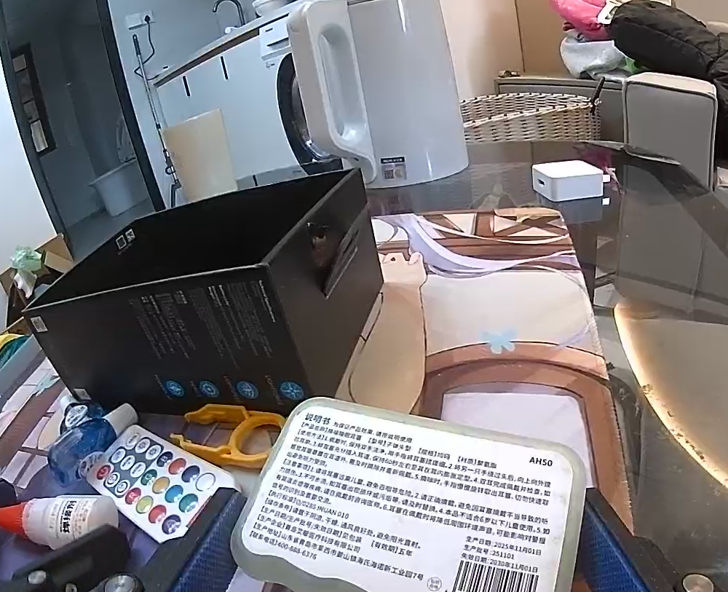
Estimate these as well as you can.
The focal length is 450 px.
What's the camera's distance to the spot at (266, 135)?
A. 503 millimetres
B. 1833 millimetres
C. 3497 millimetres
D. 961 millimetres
B. 1833 millimetres
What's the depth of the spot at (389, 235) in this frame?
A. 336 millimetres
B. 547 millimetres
A. 336 millimetres
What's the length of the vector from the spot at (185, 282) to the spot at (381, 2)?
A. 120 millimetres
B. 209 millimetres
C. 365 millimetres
C. 365 millimetres
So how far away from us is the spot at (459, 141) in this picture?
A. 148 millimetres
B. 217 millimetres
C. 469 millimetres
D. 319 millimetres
C. 469 millimetres
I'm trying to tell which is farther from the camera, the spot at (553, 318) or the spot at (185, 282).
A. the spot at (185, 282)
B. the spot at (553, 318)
B. the spot at (553, 318)
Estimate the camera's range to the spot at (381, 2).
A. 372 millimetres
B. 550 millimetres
A. 372 millimetres
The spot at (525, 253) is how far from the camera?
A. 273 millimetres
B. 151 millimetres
A. 273 millimetres
